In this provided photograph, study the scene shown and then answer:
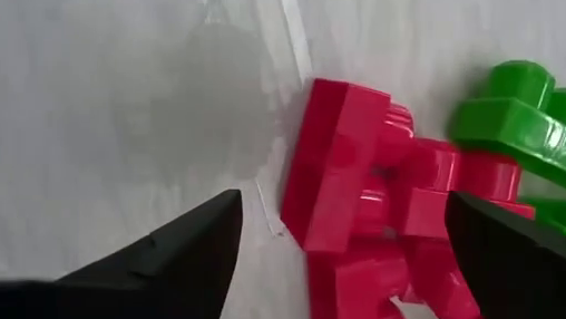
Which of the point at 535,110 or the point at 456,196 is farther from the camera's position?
the point at 535,110

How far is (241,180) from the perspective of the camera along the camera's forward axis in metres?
0.164

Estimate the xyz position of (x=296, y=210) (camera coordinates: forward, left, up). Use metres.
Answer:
(0.153, -0.006, -0.021)

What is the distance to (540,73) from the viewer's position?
0.479ft

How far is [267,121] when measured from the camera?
15.9cm

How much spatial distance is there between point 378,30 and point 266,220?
0.101 meters

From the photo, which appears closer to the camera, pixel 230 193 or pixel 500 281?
pixel 500 281

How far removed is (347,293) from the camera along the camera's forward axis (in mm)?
154

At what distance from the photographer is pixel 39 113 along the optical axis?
14.6 centimetres

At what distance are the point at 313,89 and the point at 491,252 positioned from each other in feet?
0.320

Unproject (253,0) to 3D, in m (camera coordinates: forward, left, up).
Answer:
(0.147, 0.012, 0.065)

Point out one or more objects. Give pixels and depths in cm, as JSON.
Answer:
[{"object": "green block", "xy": [552, 133], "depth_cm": 14.4}, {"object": "red block", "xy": [338, 167], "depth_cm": 14.0}]

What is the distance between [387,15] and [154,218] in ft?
0.449

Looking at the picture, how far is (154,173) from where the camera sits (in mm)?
158

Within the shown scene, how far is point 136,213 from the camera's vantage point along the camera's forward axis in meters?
0.161

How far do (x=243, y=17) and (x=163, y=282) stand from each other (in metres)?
0.117

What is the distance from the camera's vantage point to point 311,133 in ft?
0.498
